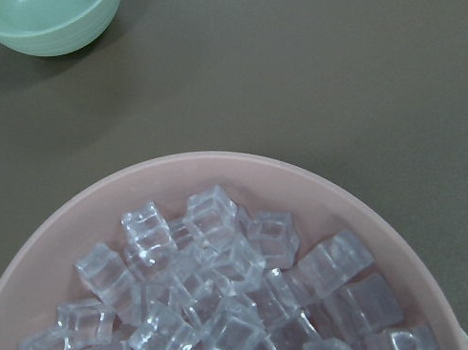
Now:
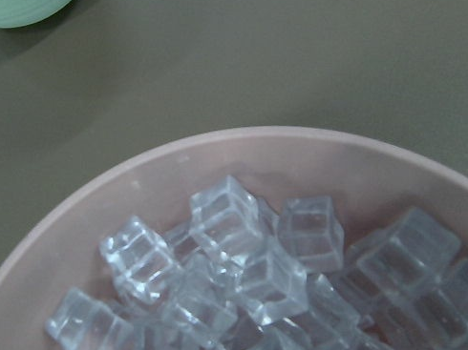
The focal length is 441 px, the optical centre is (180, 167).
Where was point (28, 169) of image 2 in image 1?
[50, 168]
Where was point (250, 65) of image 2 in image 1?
[233, 98]
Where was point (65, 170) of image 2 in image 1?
[79, 170]
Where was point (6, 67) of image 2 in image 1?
[40, 87]
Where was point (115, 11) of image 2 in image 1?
[130, 49]
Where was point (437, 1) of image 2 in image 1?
[386, 58]
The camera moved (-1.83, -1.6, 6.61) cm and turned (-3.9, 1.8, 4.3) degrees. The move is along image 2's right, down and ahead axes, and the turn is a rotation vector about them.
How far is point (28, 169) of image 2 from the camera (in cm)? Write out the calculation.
Match in image 1: (50, 168)
Lens distortion: small
Without the rotation = (50, 168) rotated by (3.9, -1.8, -4.3) degrees = (34, 148)
Parallax in y = 148 - 169 = -21 px
Pixels from centre = 148 - 167 = -19 px
Depth = (focal length * move down - pixels from centre * move ahead) / parallax = (441 * (-1.6) - (-19) * 6.61) / (-21) = (-705.6 - (-125.59)) / (-21) = -580.01 / (-21) = 27.6 cm
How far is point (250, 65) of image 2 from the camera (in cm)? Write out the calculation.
Match in image 1: (233, 98)
Lens distortion: small
Without the rotation = (233, 98) rotated by (3.9, -1.8, -4.3) degrees = (213, 64)
Parallax in x = 213 - 250 = -37 px
Pixels from centre = 213 - 180 = 33 px
Depth = (focal length * move right - pixels from centre * move ahead) / parallax = (441 * (-1.83) - 33 * 6.61) / (-37) = (-807.03 - 218.13) / (-37) = -1025.16 / (-37) = 27.7 cm
